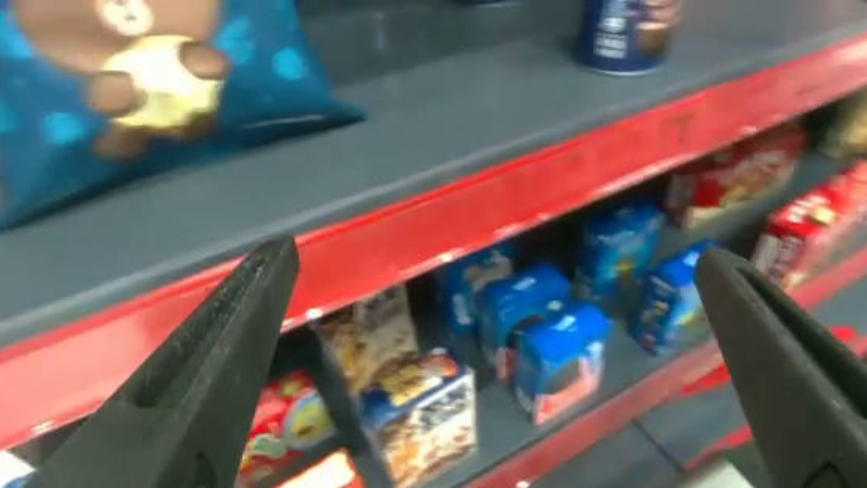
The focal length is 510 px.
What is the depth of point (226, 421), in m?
0.088
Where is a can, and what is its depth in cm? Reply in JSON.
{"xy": [628, 25], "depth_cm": 34.4}
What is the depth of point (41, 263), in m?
0.241
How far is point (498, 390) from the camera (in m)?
0.666
